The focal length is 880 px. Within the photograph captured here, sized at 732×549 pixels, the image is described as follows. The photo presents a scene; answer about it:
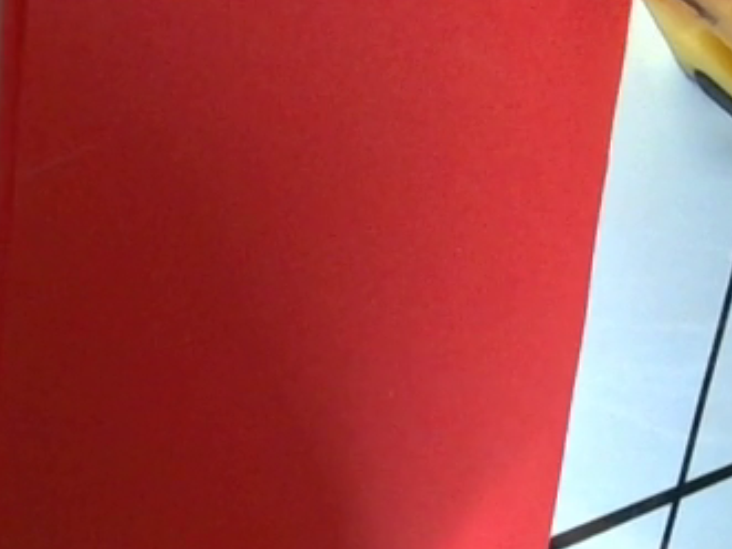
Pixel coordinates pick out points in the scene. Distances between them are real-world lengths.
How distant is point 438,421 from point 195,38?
67 millimetres

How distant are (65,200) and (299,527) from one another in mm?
56

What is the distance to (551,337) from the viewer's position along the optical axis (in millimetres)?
147

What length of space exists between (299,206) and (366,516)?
4.7 cm

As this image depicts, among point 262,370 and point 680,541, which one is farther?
point 680,541

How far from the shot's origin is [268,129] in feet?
0.320

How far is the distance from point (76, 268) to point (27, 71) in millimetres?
19

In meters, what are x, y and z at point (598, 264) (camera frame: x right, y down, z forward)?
(0.038, -0.001, 0.153)

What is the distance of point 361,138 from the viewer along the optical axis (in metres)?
0.108

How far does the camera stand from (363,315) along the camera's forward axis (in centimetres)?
11.4

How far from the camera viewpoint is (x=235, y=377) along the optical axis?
0.101 metres

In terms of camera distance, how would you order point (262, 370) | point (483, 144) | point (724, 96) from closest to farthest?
1. point (262, 370)
2. point (483, 144)
3. point (724, 96)

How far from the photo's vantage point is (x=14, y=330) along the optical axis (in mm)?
80

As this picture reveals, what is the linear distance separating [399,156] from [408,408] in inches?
1.40

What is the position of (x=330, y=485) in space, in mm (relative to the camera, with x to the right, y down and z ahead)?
(-5, 28, 116)

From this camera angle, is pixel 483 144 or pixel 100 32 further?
pixel 483 144

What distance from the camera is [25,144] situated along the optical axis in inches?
3.05

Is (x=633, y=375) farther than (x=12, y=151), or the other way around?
(x=633, y=375)

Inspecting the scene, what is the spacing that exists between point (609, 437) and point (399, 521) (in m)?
0.059

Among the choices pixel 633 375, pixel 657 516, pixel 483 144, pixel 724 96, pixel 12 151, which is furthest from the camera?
pixel 657 516

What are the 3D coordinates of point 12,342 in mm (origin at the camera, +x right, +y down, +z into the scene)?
(-34, 6, 80)

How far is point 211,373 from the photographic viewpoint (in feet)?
0.321

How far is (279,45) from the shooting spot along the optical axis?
0.316 feet
